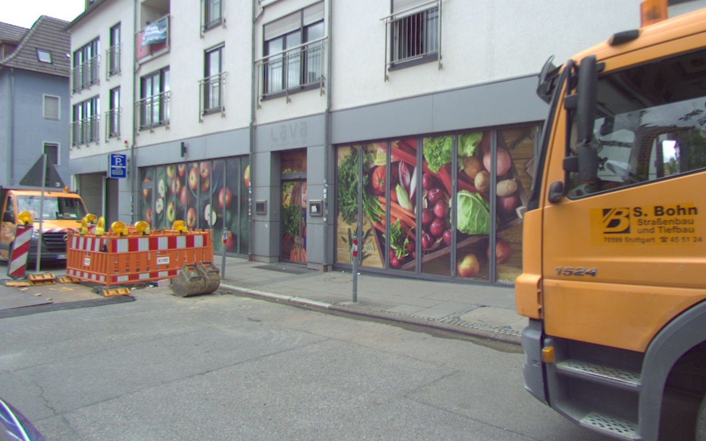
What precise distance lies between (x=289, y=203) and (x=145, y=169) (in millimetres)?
9260

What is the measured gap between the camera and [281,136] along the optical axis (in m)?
12.4

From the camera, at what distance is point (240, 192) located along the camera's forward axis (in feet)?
46.0

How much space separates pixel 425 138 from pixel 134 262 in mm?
7641

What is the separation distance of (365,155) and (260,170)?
398 centimetres

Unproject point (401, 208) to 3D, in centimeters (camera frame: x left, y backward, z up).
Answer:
(-106, -981, 27)

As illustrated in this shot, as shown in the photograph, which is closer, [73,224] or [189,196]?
[73,224]

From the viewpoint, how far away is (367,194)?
10463mm

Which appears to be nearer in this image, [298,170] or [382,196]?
[382,196]

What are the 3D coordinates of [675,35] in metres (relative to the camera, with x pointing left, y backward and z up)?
(-1.66, -2.20, 0.92)

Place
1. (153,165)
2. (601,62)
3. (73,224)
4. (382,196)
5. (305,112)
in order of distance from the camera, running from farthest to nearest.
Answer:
(153,165) > (73,224) > (305,112) > (382,196) > (601,62)

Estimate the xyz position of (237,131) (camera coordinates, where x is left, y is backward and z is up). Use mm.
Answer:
(3503, -13809, 2642)

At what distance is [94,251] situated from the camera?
952cm

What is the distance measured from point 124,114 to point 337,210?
13603 mm

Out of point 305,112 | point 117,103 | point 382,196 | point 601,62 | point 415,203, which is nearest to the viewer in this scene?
point 601,62

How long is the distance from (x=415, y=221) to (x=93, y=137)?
19.4 meters

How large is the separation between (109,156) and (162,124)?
16.9 ft

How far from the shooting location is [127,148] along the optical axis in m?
19.7

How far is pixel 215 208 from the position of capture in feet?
49.6

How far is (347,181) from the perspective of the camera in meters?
10.9

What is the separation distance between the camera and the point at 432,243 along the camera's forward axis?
916 centimetres

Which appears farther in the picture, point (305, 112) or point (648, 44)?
point (305, 112)

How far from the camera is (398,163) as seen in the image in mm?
9775
